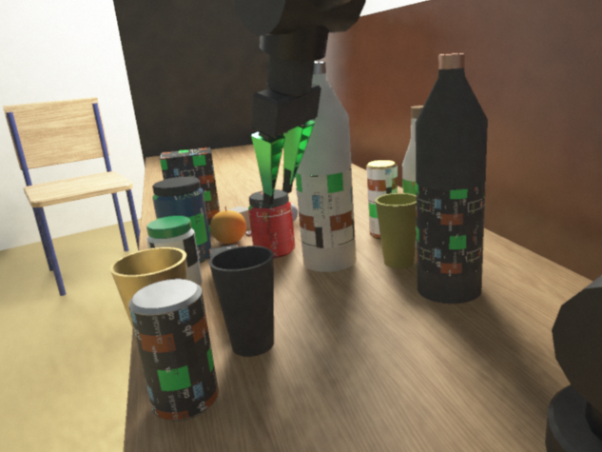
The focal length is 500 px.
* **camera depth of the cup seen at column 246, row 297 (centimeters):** 54.2
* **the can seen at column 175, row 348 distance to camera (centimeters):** 45.5
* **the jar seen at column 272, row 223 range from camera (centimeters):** 82.3
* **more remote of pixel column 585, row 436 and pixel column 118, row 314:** pixel column 118, row 314
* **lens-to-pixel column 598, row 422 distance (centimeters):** 36.1
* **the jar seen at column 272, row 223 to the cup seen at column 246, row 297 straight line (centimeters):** 29.3
